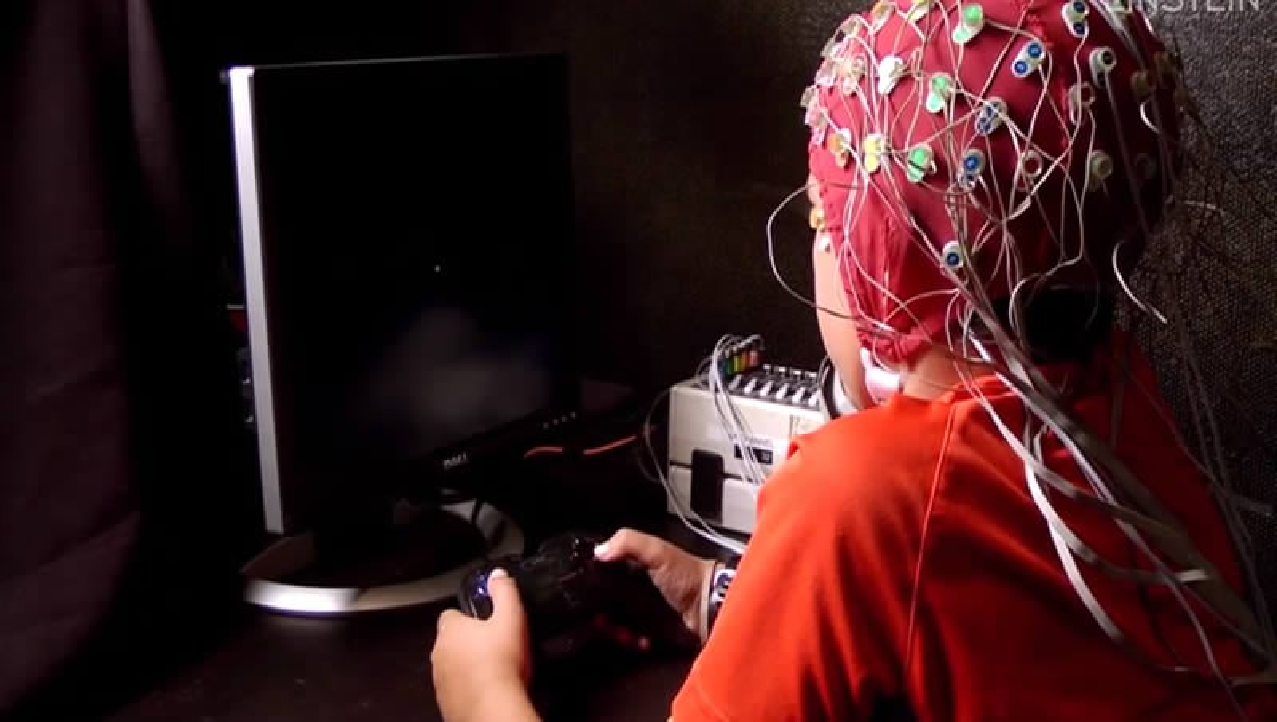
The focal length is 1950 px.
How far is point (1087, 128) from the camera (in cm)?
105.0
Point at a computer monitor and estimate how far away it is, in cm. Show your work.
Location: (403, 270)
Edge pixels: (369, 505), (431, 59)
Size in pixels = sqrt((431 - 369)**2 + (505 - 59)**2) = 450 px
Real size ~ 32.0 cm
Distance from the camera = focal length * real size / size in pixels = 1950 * 32.0 / 450 = 138.7 cm
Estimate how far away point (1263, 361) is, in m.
1.41
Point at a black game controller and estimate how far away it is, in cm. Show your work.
Location: (575, 596)
Edge pixels: (463, 580), (677, 615)
Size in pixels = sqrt((677 - 463)**2 + (615 - 580)**2) = 217 px
Real size ~ 14.8 cm
Distance from the camera = focal length * real size / size in pixels = 1950 * 14.8 / 217 = 133.0 cm
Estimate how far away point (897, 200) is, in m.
1.06
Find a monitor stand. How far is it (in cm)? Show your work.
Location: (361, 582)
Edge pixels: (246, 595), (521, 534)
Size in pixels = sqrt((521 - 246)**2 + (595 - 534)**2) = 282 px
Real size ~ 20.5 cm
Distance from the camera = focal length * real size / size in pixels = 1950 * 20.5 / 282 = 141.8 cm
